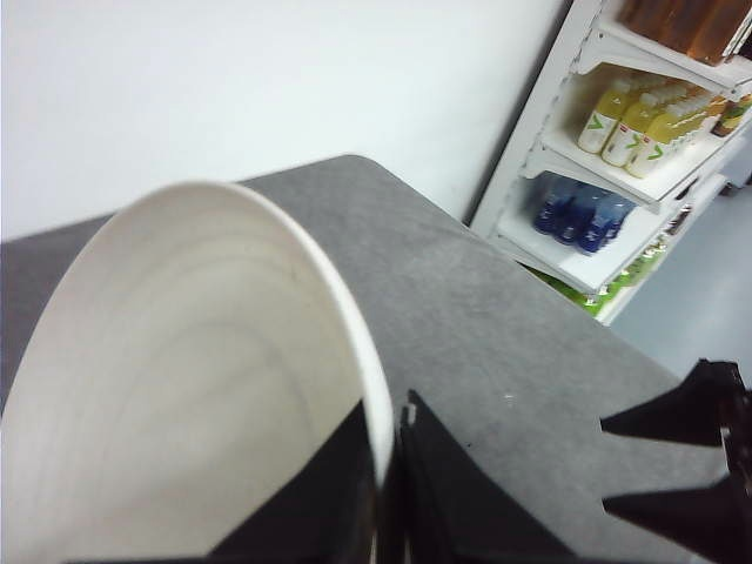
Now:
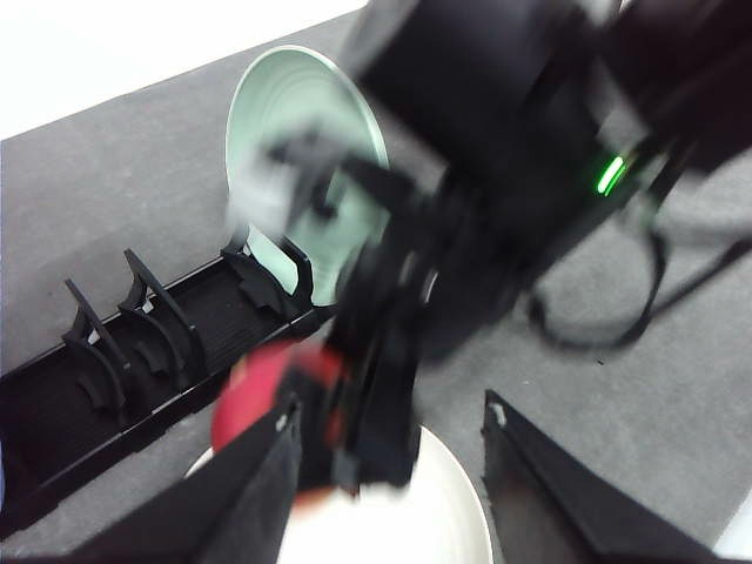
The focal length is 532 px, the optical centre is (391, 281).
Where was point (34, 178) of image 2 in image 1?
out of view
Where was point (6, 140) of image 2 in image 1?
out of view
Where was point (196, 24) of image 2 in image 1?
[102, 177]
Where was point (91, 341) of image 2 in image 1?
out of view
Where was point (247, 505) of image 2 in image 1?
on the gripper
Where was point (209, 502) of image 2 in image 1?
on the gripper
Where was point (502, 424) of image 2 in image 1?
on the gripper
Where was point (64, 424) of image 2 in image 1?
out of view
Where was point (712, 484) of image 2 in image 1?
out of view
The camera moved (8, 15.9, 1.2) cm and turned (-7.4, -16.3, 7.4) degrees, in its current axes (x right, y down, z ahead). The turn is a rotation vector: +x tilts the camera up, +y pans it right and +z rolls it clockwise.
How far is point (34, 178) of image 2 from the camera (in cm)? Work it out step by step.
Same point in image 1: out of view, so can't triangulate
Estimated depth ≈ 58.7 cm
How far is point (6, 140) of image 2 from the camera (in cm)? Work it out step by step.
Same point in image 1: out of view, so can't triangulate
Estimated depth ≈ 63.5 cm
